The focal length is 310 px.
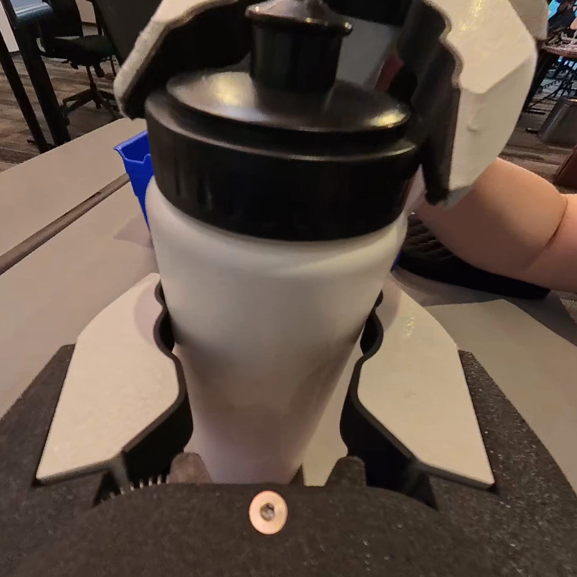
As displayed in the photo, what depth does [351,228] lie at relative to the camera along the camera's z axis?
64 millimetres

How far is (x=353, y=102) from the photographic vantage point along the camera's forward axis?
0.066 metres

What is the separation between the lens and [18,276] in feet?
0.968

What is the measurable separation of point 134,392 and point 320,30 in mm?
84

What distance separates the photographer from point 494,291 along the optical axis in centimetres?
36.4

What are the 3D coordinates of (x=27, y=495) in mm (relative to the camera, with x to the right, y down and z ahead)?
(-45, 36, 51)

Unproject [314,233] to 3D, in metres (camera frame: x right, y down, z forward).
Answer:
(0.005, -0.011, 0.063)

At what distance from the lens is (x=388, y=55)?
0.129m

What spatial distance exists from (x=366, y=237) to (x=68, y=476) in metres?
0.075

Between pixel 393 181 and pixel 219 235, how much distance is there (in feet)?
0.120

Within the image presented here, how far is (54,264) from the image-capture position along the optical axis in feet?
1.032

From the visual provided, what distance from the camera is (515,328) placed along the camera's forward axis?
32.8 cm

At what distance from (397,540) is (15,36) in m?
1.029

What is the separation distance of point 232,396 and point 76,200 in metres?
0.438

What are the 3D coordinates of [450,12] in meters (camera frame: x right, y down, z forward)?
(0.044, -0.076, 0.089)

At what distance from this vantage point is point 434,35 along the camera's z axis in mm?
92

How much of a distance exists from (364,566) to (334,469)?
0.053 feet

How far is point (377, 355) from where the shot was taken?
0.087 m
